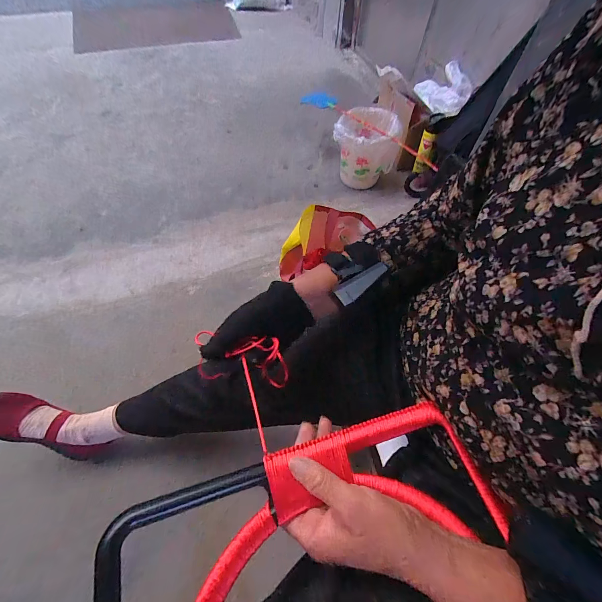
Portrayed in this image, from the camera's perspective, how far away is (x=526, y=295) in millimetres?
194

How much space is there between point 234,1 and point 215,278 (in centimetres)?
202.2

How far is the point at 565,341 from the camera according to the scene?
17.5cm

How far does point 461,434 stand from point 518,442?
0.061m

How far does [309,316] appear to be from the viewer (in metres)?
0.376

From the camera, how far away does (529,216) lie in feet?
0.662

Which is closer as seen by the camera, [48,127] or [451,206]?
[451,206]

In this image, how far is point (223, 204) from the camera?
4.108 feet

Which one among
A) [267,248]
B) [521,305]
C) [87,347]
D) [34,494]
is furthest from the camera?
[267,248]

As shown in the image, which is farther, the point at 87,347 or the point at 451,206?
the point at 87,347

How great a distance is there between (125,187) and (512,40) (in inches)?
58.69

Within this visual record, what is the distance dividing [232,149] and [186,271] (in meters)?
0.651

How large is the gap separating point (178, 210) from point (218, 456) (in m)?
0.944

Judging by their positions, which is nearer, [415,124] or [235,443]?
[235,443]

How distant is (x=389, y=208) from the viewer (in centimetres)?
122.5

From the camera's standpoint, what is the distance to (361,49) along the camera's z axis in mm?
1722

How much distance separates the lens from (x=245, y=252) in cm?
108.2

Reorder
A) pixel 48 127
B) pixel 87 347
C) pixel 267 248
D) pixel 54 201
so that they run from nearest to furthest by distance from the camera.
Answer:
pixel 87 347, pixel 267 248, pixel 54 201, pixel 48 127

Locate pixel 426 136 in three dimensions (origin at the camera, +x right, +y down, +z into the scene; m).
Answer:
(0.446, -0.583, 1.076)

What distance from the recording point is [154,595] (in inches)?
23.48

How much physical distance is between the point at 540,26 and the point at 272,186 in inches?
36.25

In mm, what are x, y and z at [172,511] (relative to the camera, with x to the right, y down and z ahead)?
(-101, 166, 240)

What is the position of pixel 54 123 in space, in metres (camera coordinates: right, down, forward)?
(-1.224, -0.881, 1.506)
